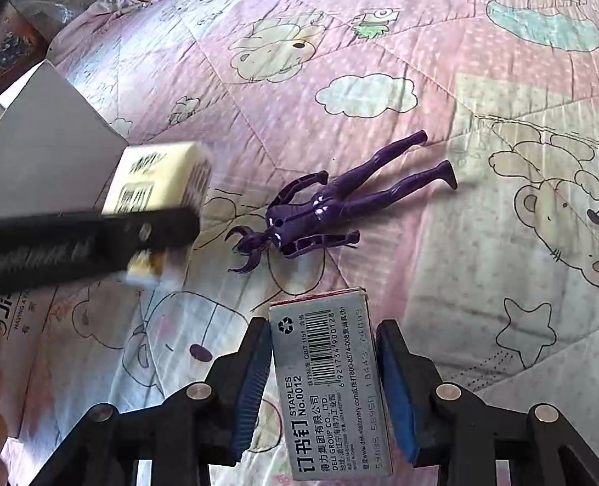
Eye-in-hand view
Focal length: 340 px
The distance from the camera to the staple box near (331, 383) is 10.8 cm.
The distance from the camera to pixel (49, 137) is 20.4 cm.
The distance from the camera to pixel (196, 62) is 30.7 cm.
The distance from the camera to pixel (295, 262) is 16.9 cm.
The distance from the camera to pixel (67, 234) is 7.7 cm.
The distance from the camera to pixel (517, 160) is 14.9 cm.
